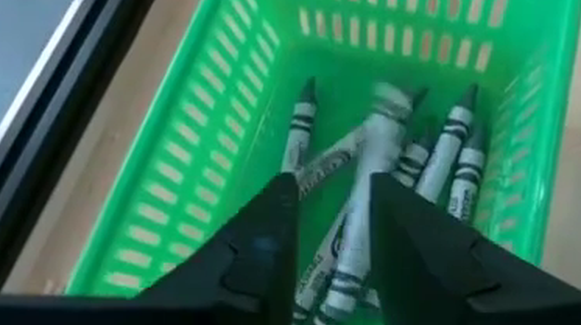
Q1. State the distance between the gripper fingertips and the thin grey paper-wrapped crayon at column 393, row 104.
A) 2.1in B) 3.5in C) 1.3in D) 0.8in
A1. B)

